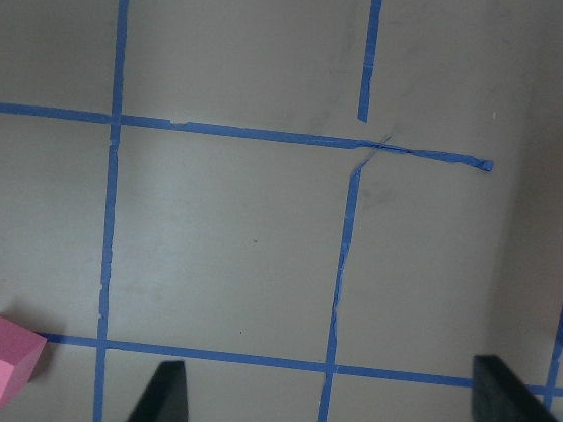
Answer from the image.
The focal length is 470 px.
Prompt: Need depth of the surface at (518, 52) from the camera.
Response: 444 mm.

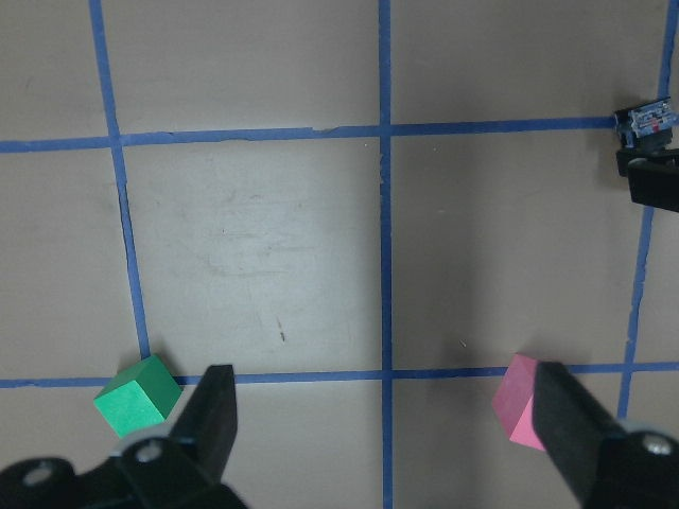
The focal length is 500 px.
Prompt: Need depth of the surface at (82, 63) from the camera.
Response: 420 mm.

